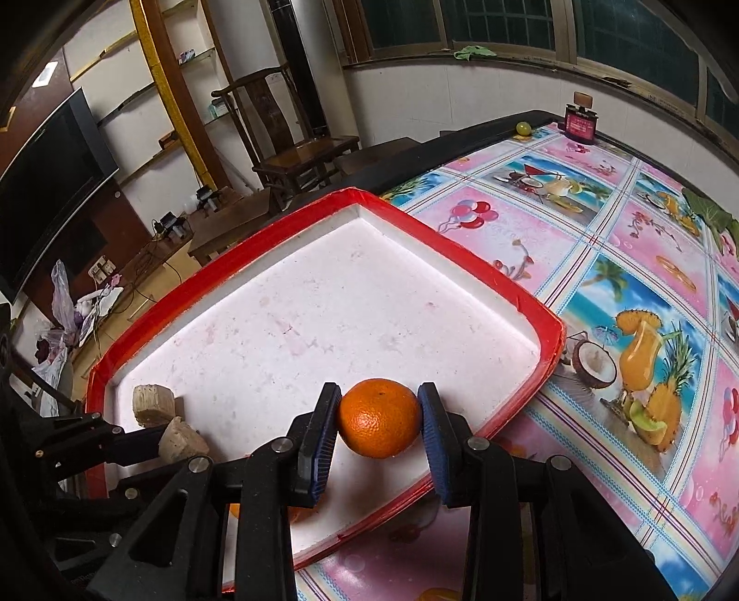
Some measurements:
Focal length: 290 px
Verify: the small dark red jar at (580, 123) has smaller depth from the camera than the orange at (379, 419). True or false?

false

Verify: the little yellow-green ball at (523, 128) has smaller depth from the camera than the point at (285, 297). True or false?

false

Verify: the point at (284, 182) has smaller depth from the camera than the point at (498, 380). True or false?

false

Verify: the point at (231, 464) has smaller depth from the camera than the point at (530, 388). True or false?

true

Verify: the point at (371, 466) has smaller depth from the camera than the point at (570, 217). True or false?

true

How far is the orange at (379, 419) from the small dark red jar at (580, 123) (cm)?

52.3 centimeters

